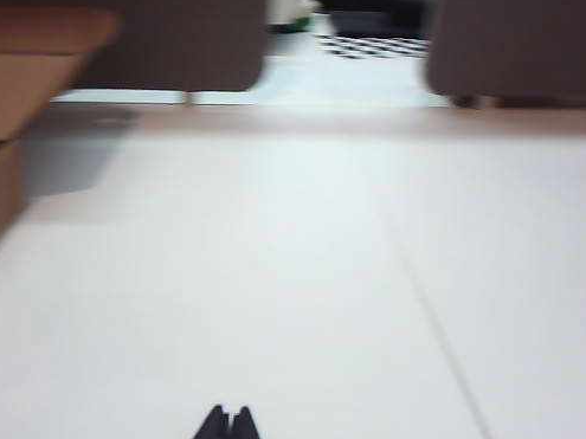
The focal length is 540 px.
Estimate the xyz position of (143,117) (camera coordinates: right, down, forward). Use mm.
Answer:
(-183, -125, 660)

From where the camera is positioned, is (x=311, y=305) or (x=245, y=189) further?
(x=245, y=189)

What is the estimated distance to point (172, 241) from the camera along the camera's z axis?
42.2 cm

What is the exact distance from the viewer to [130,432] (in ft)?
0.885

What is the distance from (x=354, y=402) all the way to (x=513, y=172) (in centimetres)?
37.1

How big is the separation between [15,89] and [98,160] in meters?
0.098

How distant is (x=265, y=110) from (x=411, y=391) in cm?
47.7

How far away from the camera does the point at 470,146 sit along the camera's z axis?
2.063 feet

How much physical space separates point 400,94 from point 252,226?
1.442 ft

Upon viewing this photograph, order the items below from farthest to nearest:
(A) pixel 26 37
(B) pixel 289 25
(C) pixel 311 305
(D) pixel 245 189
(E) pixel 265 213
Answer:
(B) pixel 289 25 > (A) pixel 26 37 > (D) pixel 245 189 > (E) pixel 265 213 > (C) pixel 311 305

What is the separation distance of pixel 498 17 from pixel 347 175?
12.56 inches

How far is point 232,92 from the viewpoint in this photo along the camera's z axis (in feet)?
2.496

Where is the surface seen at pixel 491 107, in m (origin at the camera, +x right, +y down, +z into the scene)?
(0.276, -0.156, 0.755)

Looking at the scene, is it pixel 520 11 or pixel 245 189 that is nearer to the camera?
pixel 245 189

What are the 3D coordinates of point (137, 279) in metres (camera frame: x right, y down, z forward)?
(-0.109, 0.042, 0.377)

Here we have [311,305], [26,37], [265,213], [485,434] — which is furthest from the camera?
[26,37]

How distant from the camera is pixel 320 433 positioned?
10.84 inches

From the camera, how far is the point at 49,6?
2.048 feet

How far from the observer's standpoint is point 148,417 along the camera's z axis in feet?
0.913

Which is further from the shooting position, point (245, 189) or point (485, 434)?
point (245, 189)

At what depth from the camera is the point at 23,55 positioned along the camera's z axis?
0.566m

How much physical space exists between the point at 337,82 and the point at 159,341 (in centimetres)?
60.4

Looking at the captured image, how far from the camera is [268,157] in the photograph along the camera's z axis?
0.571 metres
